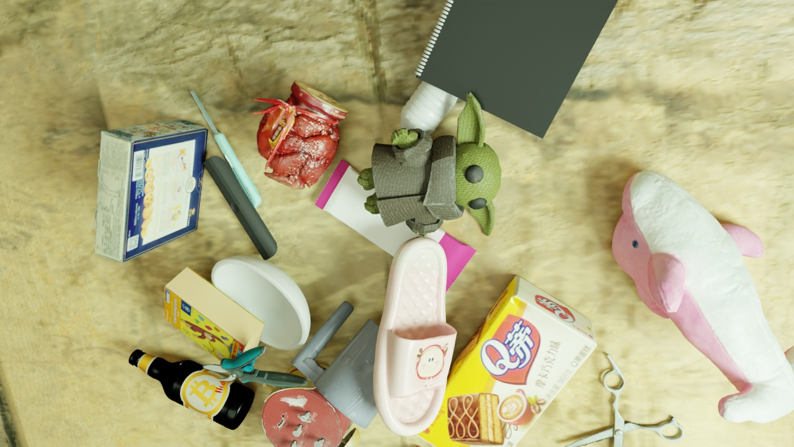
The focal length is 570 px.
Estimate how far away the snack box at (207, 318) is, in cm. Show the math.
Opposite edges: (167, 283), (254, 347)
Physical size ~ 14.2 cm
Size in pixels = sqrt((254 - 167)**2 + (347 - 283)**2) = 108 px
Distance = focal length * physical size / size in pixels = 570 * 14.2 / 108 = 74.9 cm
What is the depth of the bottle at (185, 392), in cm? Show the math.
Opposite edges: (130, 354), (247, 413)
Physical size ~ 18.5 cm
Size in pixels = sqrt((247 - 130)**2 + (413 - 354)**2) = 131 px
Distance = focal length * physical size / size in pixels = 570 * 18.5 / 131 = 80.5 cm
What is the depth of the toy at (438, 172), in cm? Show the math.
Opposite edges: (359, 174), (501, 174)
Physical size ~ 15.5 cm
Size in pixels = 501 - 359 = 142 px
Distance = focal length * physical size / size in pixels = 570 * 15.5 / 142 = 62.2 cm
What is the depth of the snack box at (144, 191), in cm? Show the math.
Opposite edges: (135, 126), (135, 257)
Physical size ~ 15.7 cm
Size in pixels = 257 - 126 = 131 px
Distance = focal length * physical size / size in pixels = 570 * 15.7 / 131 = 68.3 cm
